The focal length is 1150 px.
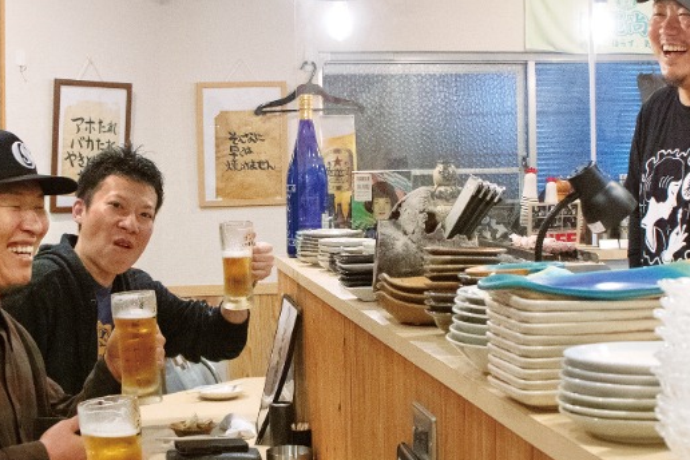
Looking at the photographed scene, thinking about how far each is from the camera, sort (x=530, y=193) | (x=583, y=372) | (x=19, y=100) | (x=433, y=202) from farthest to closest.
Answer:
(x=530, y=193)
(x=19, y=100)
(x=433, y=202)
(x=583, y=372)

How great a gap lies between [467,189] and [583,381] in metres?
1.03

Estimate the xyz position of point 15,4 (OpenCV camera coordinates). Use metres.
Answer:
(-1.71, -1.17, 5.99)

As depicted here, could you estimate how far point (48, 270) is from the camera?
3.64m

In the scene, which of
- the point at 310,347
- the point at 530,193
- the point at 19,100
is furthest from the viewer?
the point at 530,193

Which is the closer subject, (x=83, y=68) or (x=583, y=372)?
(x=583, y=372)

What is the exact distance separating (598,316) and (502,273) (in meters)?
0.26

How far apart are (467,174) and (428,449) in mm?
5786

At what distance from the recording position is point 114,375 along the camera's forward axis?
3.28m

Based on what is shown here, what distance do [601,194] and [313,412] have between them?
1855 millimetres

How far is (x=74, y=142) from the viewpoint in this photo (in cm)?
625

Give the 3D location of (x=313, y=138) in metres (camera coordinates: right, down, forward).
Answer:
(-0.12, -0.35, 4.42)

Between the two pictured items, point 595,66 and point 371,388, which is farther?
point 595,66

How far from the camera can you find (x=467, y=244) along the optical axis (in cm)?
217

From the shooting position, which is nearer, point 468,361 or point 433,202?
point 468,361

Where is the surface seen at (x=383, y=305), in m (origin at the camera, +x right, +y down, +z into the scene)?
(0.08, 0.16, 2.42)

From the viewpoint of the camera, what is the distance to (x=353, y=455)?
2891mm

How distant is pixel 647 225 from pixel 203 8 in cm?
417

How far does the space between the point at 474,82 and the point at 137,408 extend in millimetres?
6069

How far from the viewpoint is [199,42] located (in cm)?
673

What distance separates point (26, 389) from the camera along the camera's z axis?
9.39 ft

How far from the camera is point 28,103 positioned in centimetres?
608

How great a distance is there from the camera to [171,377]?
4576mm
